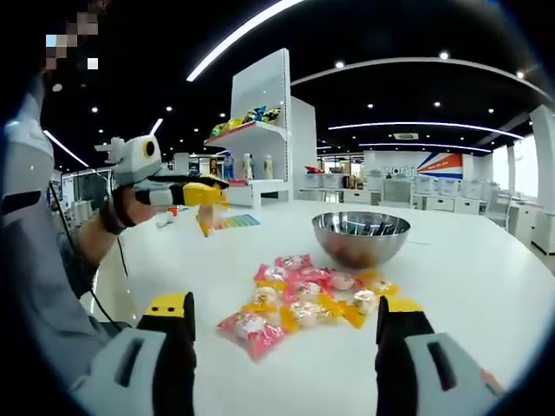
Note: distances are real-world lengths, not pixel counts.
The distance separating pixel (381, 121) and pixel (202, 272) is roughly 5.52 meters.
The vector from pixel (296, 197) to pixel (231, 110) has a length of 1.87 meters.
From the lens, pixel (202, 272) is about 0.32 meters away.
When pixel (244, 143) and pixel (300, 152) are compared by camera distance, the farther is pixel (300, 152).
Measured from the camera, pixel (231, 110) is 1.60 meters away.
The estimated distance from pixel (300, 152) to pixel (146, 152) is 3.23 meters.
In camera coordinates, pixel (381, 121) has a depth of 4.25 meters.
